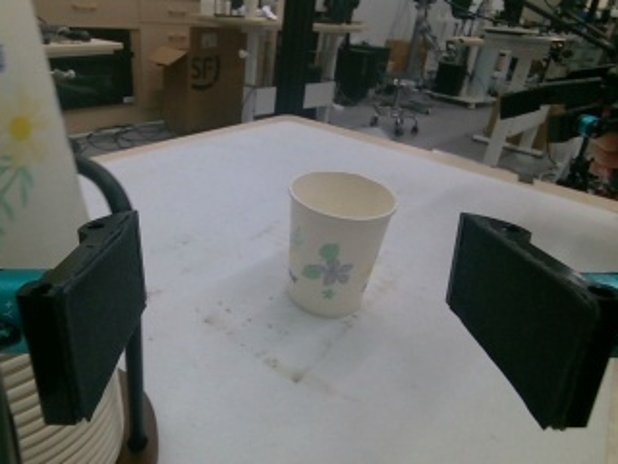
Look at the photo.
[request] How about the cup at pixel column 323, row 234, does it exceed 2.2 cm across?
1. Yes 2. No
[reply] 1.
[request] Tell me the distance from the viewpoint to the cup at pixel column 323, row 234.
1. 35.7 cm 2. 24.8 cm
[reply] 2.
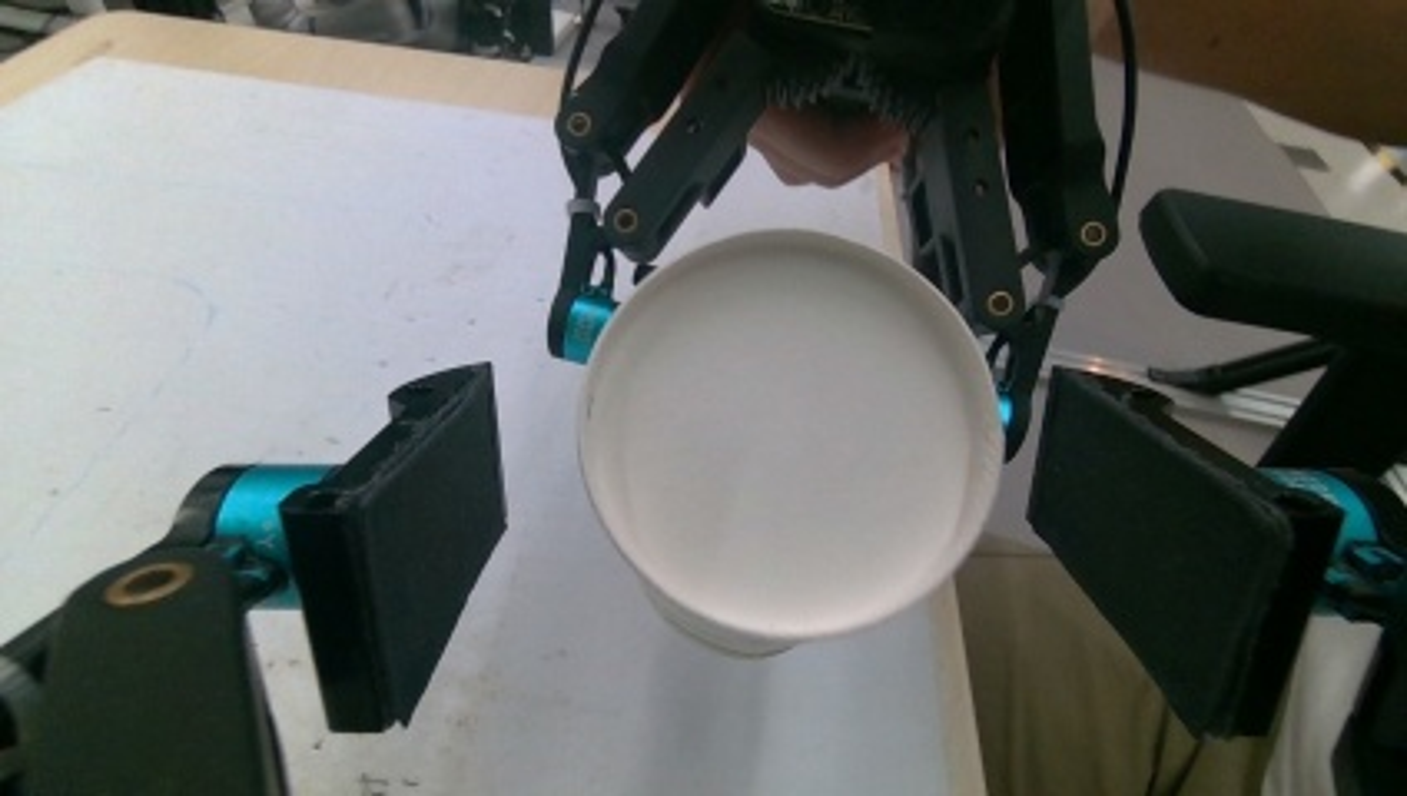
[request] How about the paper cup, does it exceed 7 cm across?
1. No 2. Yes
[reply] 1.
[request] Tell me the distance from the viewpoint to the paper cup.
1. 4.3 cm 2. 40.6 cm 3. 9.0 cm 4. 19.1 cm
[reply] 3.
